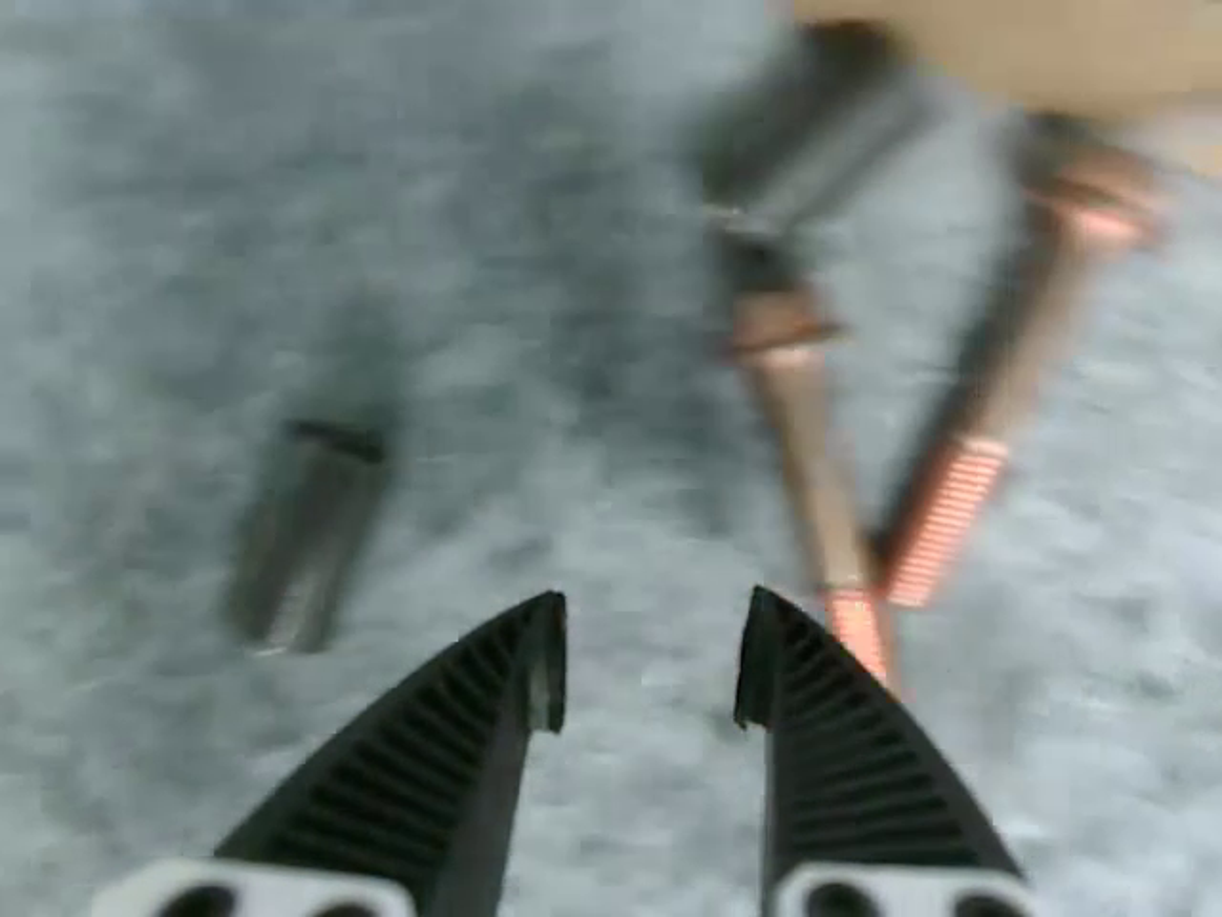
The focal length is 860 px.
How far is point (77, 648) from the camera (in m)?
0.149
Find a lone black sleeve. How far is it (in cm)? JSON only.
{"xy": [308, 533], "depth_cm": 13.3}
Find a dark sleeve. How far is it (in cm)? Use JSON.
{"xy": [800, 134], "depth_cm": 12.4}
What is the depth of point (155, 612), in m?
0.148
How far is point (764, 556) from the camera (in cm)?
14.4
